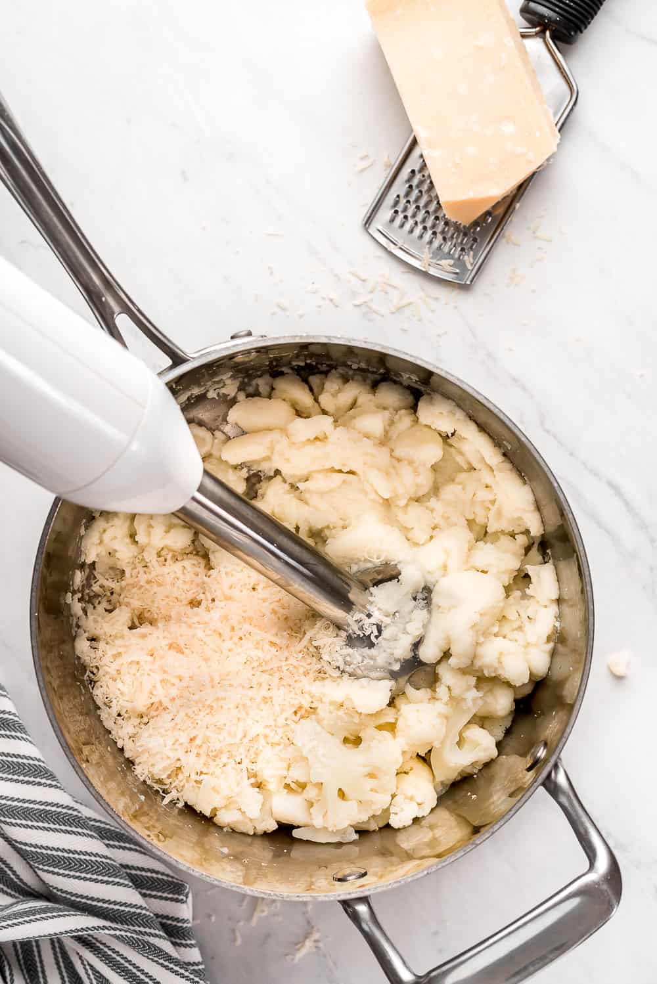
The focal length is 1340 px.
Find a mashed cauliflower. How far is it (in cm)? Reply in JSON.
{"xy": [263, 648], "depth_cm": 60.1}
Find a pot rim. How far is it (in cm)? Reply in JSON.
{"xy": [588, 602], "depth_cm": 57.5}
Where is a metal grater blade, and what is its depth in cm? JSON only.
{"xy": [420, 201], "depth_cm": 63.8}
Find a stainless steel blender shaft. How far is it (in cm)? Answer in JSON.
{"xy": [274, 552], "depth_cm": 54.2}
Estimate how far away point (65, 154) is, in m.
0.66
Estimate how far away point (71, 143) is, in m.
0.66
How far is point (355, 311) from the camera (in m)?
0.65
